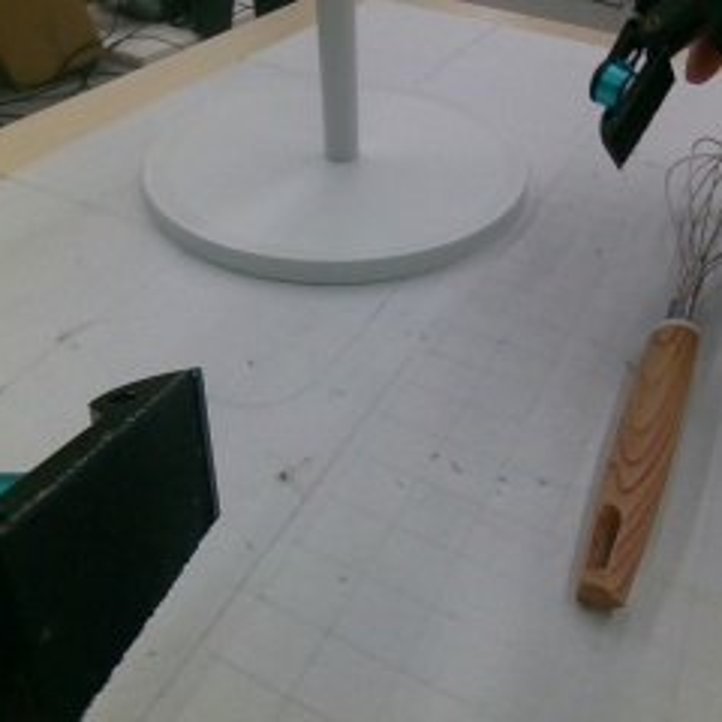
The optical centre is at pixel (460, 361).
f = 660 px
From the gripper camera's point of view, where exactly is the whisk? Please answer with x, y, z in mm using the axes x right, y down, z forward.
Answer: 159, -116, 407
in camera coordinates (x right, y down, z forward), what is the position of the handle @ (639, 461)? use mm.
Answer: 59, 33, 215
